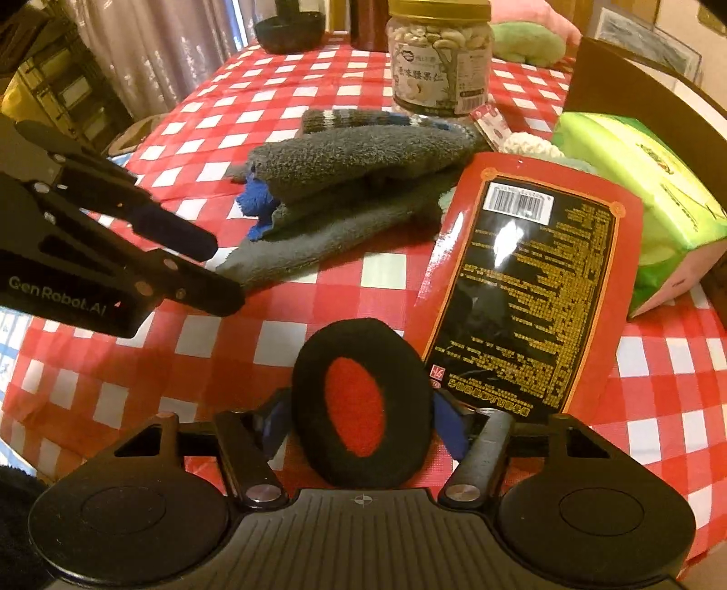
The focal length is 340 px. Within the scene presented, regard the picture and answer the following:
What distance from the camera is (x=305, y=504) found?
58 mm

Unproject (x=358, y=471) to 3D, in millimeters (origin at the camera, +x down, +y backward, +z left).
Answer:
(70, -139, 2)

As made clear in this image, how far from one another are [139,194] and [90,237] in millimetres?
70

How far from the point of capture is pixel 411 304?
19.6 cm

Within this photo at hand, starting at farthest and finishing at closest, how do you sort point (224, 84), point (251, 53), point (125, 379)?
point (251, 53) → point (224, 84) → point (125, 379)

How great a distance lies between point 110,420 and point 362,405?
0.159m

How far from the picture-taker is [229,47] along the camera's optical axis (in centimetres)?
115.2

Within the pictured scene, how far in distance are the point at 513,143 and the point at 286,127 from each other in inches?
8.96

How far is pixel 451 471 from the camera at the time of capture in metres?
0.144

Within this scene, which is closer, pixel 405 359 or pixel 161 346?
pixel 405 359

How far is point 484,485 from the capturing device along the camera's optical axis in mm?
63

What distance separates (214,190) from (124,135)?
2.007m

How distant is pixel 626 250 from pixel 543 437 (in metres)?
0.116

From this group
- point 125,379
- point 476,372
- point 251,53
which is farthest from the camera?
point 251,53

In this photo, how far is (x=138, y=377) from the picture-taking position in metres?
0.176

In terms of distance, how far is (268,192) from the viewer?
0.196 m

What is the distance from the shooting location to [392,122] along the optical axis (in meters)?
0.193

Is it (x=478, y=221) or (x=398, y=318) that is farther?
(x=398, y=318)

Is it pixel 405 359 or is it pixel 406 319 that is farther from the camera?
pixel 406 319

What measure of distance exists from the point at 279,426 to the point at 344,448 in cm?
3.9

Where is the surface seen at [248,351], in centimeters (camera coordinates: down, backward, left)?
(2.2, -18.4, 6.5)

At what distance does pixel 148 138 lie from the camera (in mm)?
327

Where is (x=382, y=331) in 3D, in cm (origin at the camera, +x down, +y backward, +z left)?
(0.9, -17.0, -1.0)
